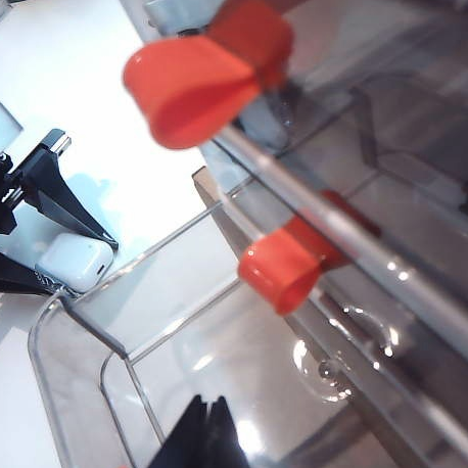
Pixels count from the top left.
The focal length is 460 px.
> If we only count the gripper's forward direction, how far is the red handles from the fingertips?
1.8 cm
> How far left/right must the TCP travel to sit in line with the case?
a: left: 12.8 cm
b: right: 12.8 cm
a
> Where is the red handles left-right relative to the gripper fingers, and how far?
Right: 1.4 cm
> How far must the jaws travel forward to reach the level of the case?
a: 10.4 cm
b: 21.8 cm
b
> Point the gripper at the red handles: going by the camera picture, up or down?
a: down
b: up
b
